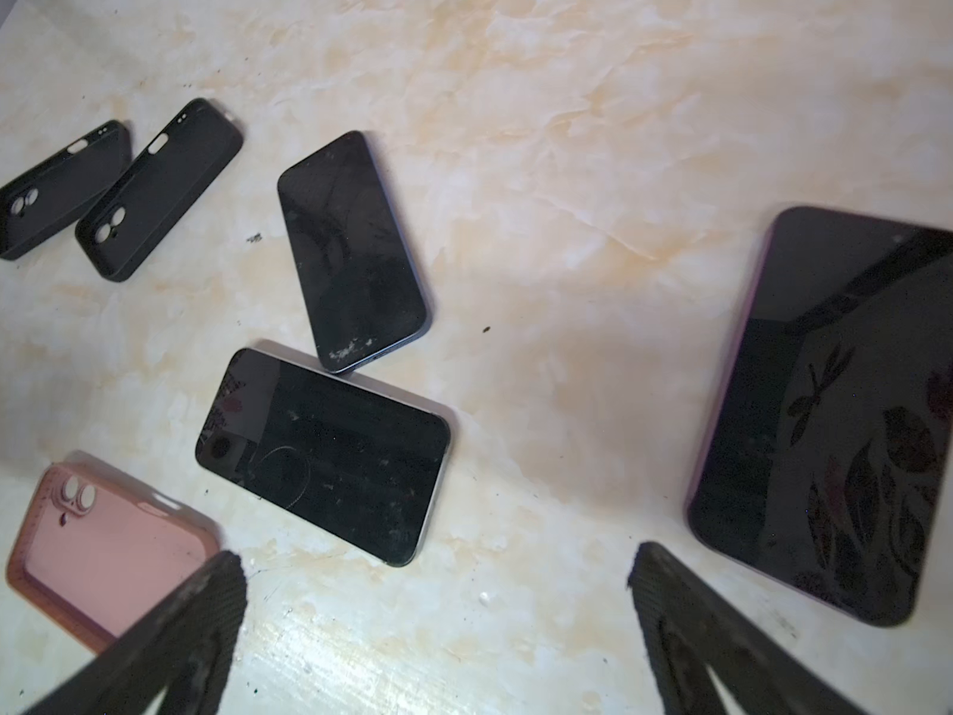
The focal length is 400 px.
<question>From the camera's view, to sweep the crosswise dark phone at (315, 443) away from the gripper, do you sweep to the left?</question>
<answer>yes</answer>
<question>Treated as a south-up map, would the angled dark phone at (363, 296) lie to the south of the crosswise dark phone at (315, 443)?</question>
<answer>yes</answer>
